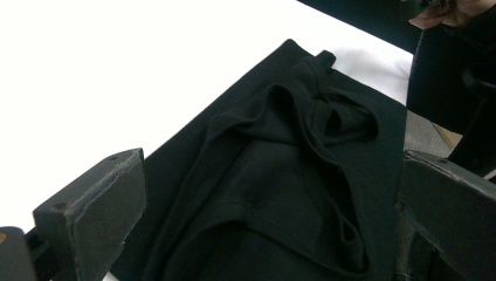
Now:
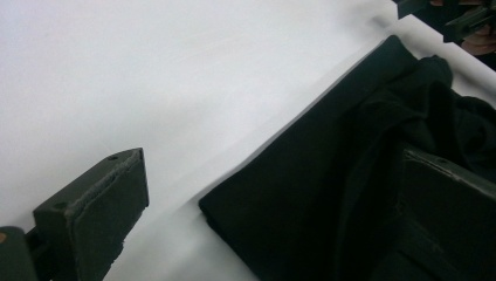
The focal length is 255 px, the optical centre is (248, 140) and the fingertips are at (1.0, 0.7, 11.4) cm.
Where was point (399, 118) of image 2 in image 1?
[223, 127]
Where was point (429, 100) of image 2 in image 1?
[267, 104]
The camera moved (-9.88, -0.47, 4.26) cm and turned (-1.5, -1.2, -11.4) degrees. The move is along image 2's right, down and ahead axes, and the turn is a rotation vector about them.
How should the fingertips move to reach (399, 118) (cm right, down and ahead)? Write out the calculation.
In image 1: (223, 127)
Lens distortion: small
With the camera's turn undone = (223, 127) rotated by (1.5, 1.2, 11.4) degrees = (232, 116)
Parallax in x = 232 - 399 = -167 px
Pixels from centre = 232 - 248 = -16 px
Depth = (focal length * move right - pixels from centre * move ahead) / parallax = (255 * (-9.88) - (-16) * 4.26) / (-167) = (-2519.4 - (-68.16)) / (-167) = -2451.24 / (-167) = 14.7 cm
Right of the camera = (x - centre x) * depth / focal length = (399 - 248) * 14.7 / 255 = 8.7 cm
Down from the camera = (y - centre y) * depth / focal length = (118 - 140) * 14.7 / 255 = -1.3 cm
From the fingertips = (right, down, depth) - fingertips = (8.7, -1.3, 14.7) - (1.0, 0.7, 11.4) = (7.7, -2.0, 3.3) cm
If I closed now, would that point be between the fingertips? no
